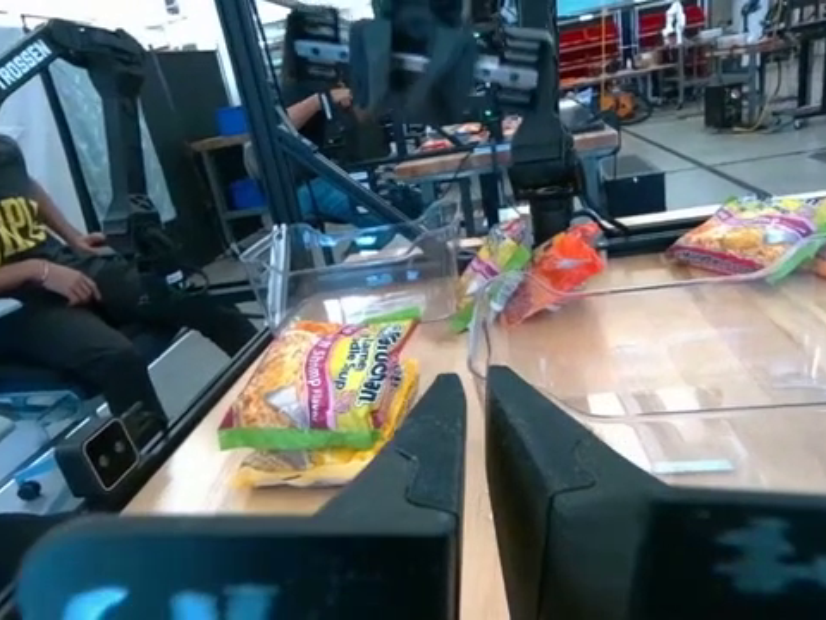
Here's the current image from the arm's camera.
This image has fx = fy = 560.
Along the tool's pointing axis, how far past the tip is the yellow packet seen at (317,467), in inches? 9 in
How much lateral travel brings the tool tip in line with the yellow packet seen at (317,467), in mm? left by 70 mm
